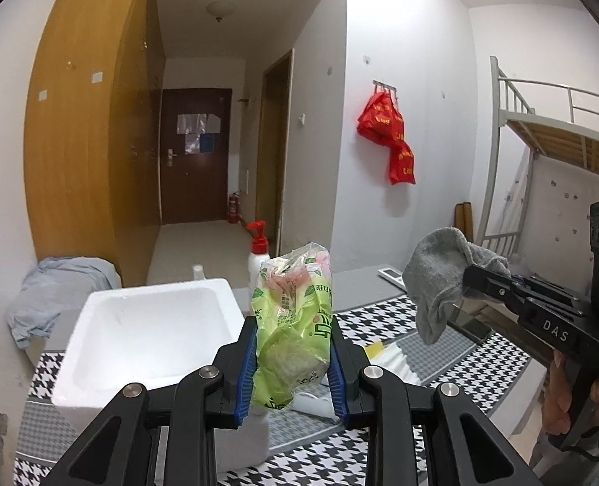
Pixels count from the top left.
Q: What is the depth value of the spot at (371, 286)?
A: About 65.6 cm
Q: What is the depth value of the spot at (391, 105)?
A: About 134.7 cm
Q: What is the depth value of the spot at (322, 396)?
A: About 32.0 cm
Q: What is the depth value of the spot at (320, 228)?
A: About 171.7 cm
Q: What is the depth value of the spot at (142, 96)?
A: About 167.0 cm
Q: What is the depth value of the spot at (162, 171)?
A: About 326.9 cm
